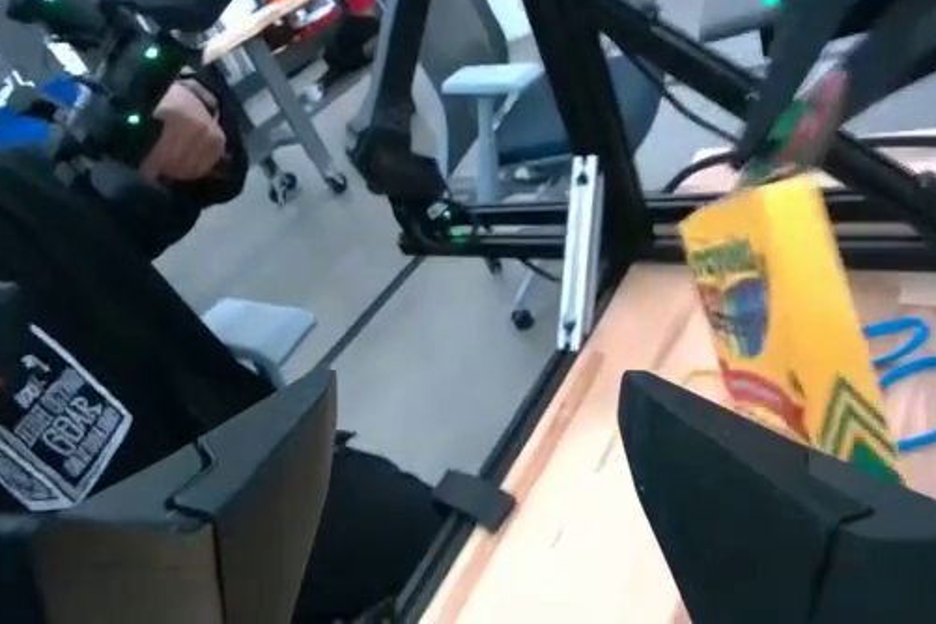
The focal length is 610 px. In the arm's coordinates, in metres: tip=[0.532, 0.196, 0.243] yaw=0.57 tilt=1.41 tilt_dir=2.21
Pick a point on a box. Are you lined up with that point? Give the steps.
Box: pixel (780, 316)
Where the gripper would land if lowered vertically: below the image
Gap right in the image ~ 0.057 m
Gap up in the image ~ 0.013 m
Image right, in the arm's axes = (cos(yaw), sin(yaw)) = (cos(0.57), sin(0.57)) = (0.842, 0.540)
Image up, in the arm's axes = (-sin(yaw), cos(yaw)) = (-0.540, 0.842)
Move = gap right * image right + gap up * image up = 0.057 * (0.842, 0.540) + 0.013 * (-0.540, 0.842) = (0.041, 0.042) m
New position = tip + move = (0.532, 0.196) + (0.041, 0.042) = (0.573, 0.238) m
Distance to move = sqrt(0.041**2 + 0.042**2) = 0.059 m
Lined up (within 0.02 m)? 0.059 >= 0.02, so no
